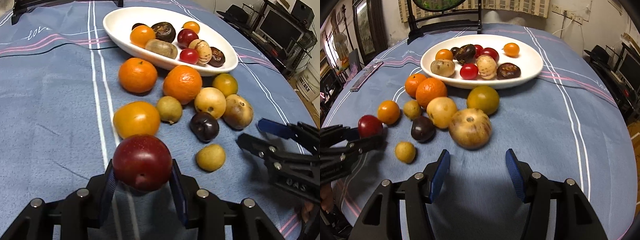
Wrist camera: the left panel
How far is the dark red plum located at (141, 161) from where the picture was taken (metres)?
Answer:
0.092 m
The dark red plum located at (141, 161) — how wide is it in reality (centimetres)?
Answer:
4.0 cm
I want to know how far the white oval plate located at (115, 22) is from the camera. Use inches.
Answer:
10.1 in
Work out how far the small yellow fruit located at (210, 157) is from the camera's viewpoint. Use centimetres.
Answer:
13.0 cm
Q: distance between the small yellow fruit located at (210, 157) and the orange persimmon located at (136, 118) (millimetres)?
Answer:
73 mm
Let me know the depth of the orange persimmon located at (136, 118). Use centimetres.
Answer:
12.8 cm
